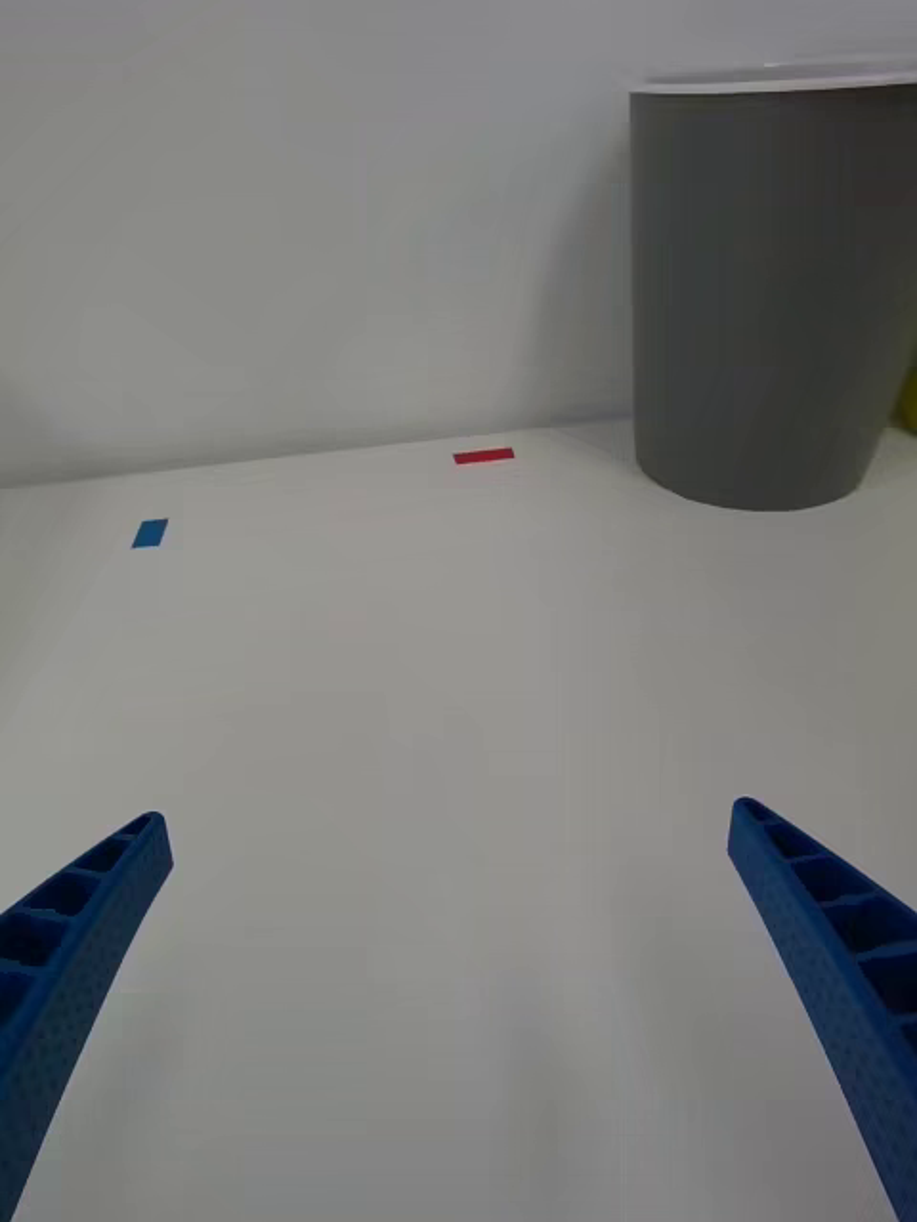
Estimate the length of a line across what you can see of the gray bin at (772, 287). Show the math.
Real size ≈ 28.8 cm
Edges: (772, 63), (772, 510)
Size in pixels = 510 − 63 = 447 px
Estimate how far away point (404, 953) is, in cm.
25.8
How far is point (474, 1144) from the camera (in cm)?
21.1
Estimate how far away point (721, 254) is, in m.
0.397
